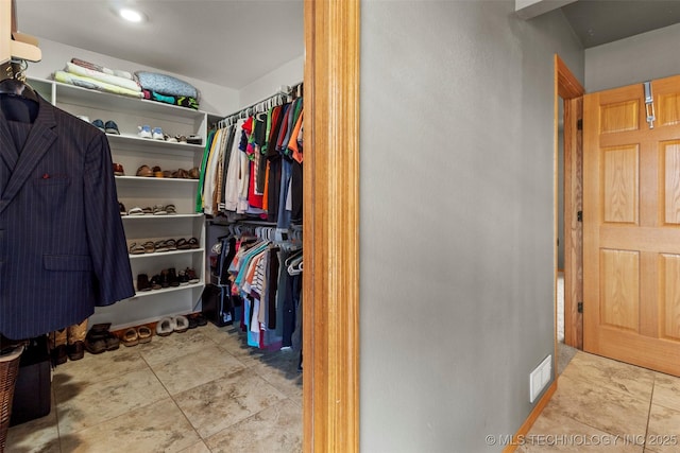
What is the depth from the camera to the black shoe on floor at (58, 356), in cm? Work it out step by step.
Opposite edges: (59, 345), (59, 365)
Actual size across the line of sight ≈ 14.0 cm
Size in pixels = 365 - 345 = 20 px
Focal length ≈ 310 px
Depth = focal length * actual size / size in pixels = 310 * 14.0 / 20 = 217.0 cm
